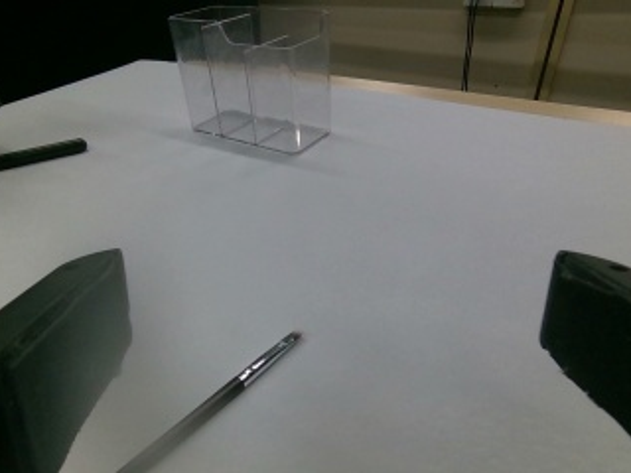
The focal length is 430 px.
Relative to the camera, the spot at [99, 194] sits at a depth of 31.8 cm.
The spot at [491, 211] has a depth from the camera of 27.5 cm.
Measured from the camera, the spot at [95, 312] is 7.2 cm away.
In camera coordinates, the spot at [40, 203] has a depth of 31.1 cm.
